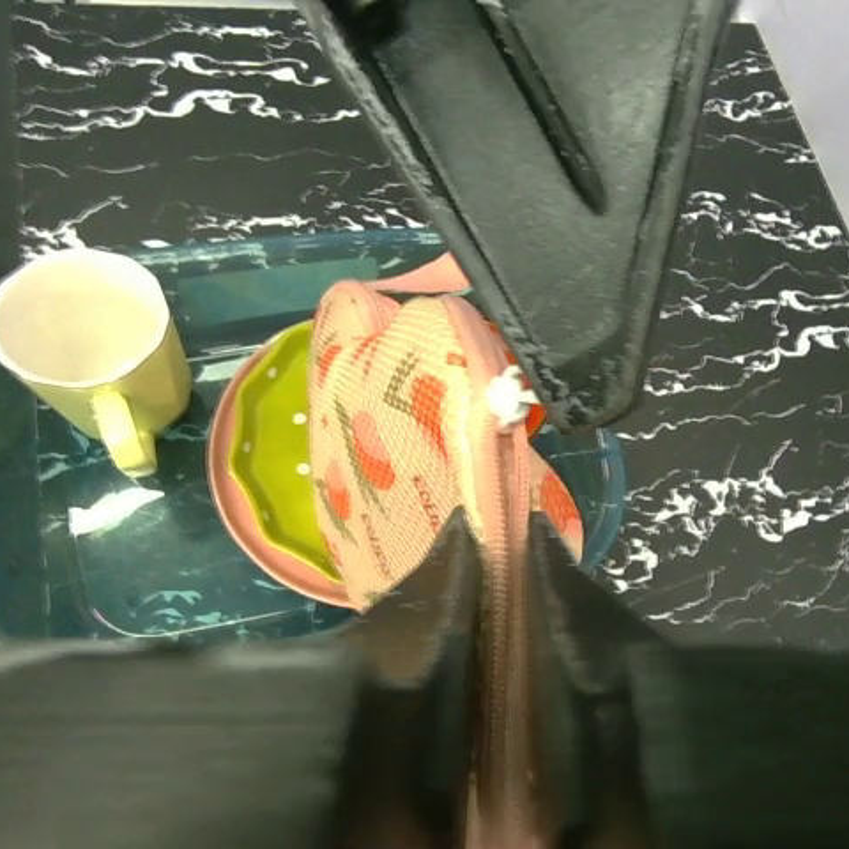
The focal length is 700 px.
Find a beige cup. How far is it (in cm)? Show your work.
Location: (76, 322)
Edge pixels: (51, 406), (159, 284)
Size in pixels = √((159 - 51)² + (406 - 284)²) = 163 px
Actual size ≈ 8.3 cm
Distance from the camera = focal length · actual size / size in pixels = 700 · 8.3 / 163 = 35.6 cm
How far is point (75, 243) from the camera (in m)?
0.483
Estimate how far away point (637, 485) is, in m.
0.527
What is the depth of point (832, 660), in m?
0.034
